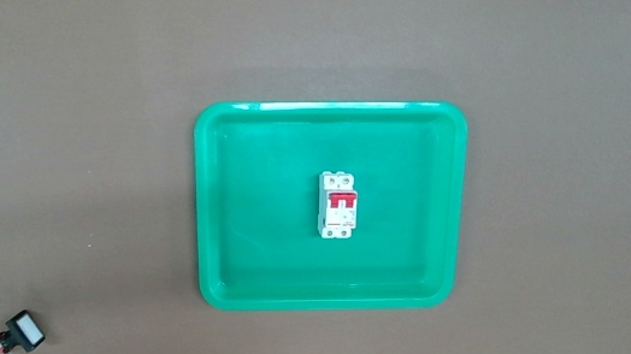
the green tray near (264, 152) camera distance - 59.2 centimeters.
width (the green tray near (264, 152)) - 33.0 centimeters.
